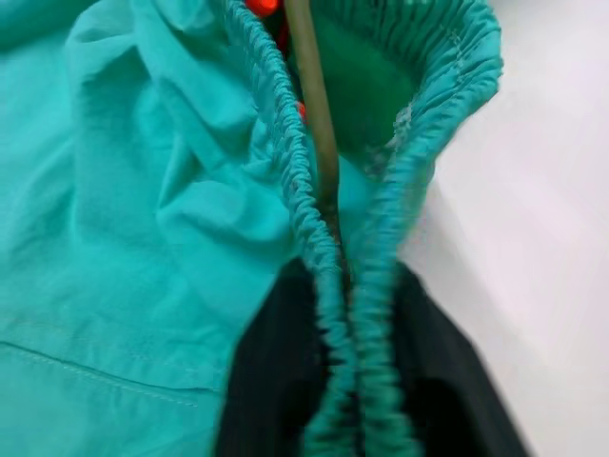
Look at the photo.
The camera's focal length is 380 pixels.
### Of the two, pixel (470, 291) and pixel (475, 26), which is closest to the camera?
pixel (475, 26)

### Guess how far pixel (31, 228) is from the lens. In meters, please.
roughly 0.132 metres

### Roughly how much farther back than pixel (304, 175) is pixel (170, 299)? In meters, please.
roughly 0.042 metres

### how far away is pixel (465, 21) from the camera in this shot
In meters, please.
roughly 0.080 metres

